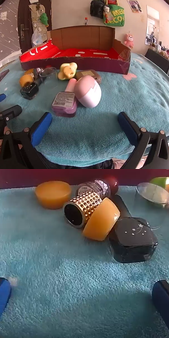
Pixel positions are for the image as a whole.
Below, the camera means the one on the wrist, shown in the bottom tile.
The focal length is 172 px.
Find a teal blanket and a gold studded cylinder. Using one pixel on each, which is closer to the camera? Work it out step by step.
Teal blanket: at (54, 271), depth: about 11.8 cm
Gold studded cylinder: at (80, 209), depth: about 14.1 cm
Compare the depths: 11.8 < 14.1
Closer to the camera: teal blanket
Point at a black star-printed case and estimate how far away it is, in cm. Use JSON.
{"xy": [134, 243], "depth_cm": 12.0}
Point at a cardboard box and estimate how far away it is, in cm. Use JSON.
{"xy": [98, 173], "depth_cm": 19.8}
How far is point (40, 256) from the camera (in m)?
0.127
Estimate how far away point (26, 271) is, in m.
0.116
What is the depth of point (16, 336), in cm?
8.2
